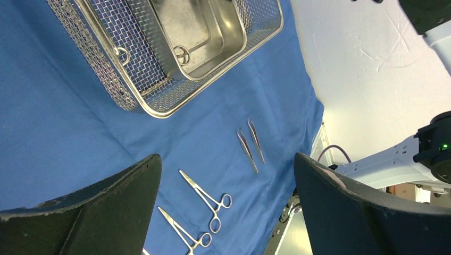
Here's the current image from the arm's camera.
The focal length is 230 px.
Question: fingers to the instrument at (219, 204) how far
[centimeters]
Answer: 28.0 centimeters

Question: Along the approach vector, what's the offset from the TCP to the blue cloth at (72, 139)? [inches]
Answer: 2.3 inches

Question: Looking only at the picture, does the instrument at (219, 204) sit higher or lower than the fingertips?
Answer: lower

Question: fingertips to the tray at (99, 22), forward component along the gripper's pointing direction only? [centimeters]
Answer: 10.7 centimeters

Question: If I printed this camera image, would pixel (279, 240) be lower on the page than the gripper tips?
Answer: yes

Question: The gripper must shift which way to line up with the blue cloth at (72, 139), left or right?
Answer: left

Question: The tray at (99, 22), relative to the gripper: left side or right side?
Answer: left

